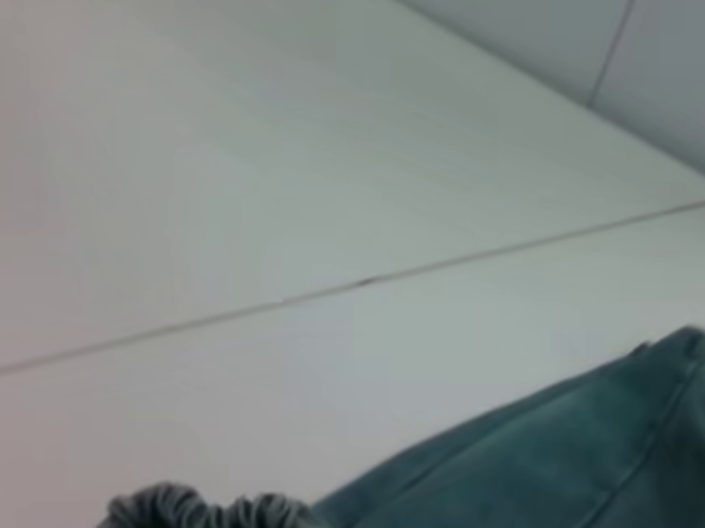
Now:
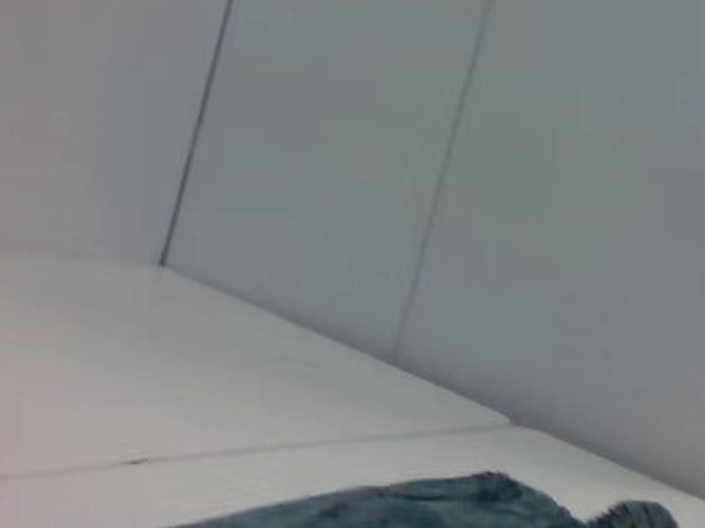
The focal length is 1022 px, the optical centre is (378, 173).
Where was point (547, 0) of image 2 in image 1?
out of view
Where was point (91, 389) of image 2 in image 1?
[300, 170]
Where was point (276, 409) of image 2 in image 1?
[485, 190]
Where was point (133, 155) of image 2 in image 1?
out of view
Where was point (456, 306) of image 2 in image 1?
[671, 56]
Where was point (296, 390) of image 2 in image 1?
[500, 159]
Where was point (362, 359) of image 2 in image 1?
[557, 104]
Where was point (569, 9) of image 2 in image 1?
out of view
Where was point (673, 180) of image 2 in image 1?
out of view
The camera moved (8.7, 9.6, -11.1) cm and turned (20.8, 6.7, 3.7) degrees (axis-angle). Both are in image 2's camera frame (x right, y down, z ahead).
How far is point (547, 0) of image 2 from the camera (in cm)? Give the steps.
Match in image 1: out of view, so can't triangulate
Depth ≈ 111.2 cm
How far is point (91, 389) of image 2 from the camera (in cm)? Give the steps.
Match in image 1: (300, 170)
Lens distortion: small
With the camera's turn undone = (300, 170) rotated by (-20.8, -6.7, -3.7) degrees = (180, 571)
Shift in y = 571 - 389 = 182 px
Pixels from centre = 571 - 173 = 398 px
Depth = (focal length · move down - pixels from centre · move ahead) / shift = (1022 · 9.6 - 398 · (-11.1)) / 182 = (9811.2 - (-4417.8)) / 182 = 14229 / 182 = 78.2 cm
